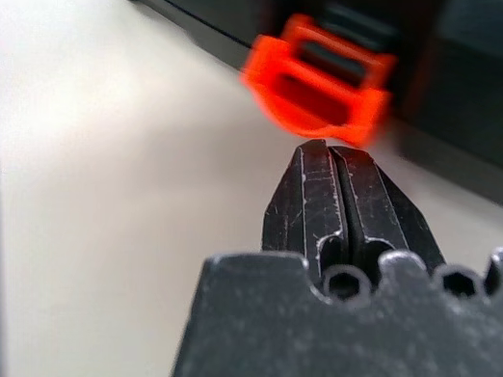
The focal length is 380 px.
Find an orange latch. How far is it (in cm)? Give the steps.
Pixel: (288, 82)
Edge pixels: (294, 132), (338, 37)
Size in the image = √((338 − 294)² + (132 − 37)²) = 105 px
Actual size ≈ 2.3 cm
Depth = focal length × actual size ÷ size in the image = 380 × 2.3 ÷ 105 = 8.3 cm
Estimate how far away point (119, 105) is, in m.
0.13
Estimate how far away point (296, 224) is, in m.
0.07
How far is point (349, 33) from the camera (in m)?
0.08
